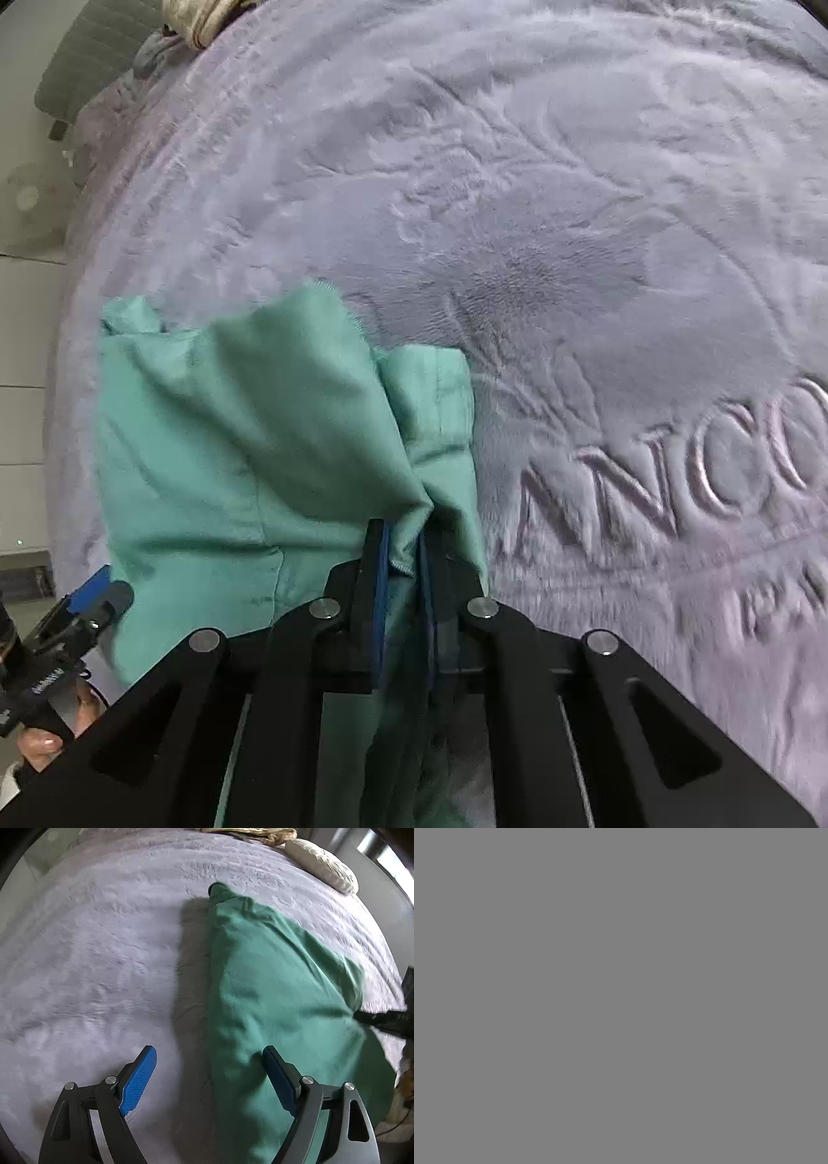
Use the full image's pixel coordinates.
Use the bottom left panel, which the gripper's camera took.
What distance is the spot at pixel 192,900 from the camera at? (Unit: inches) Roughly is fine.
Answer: 8 in.
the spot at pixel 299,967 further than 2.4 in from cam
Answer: Yes.
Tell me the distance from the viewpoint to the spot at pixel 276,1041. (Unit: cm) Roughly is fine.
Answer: 12 cm.
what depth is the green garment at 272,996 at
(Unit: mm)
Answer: 123 mm.
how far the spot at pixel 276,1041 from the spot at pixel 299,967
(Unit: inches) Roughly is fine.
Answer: 3 in.
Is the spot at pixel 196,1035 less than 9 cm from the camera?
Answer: No.
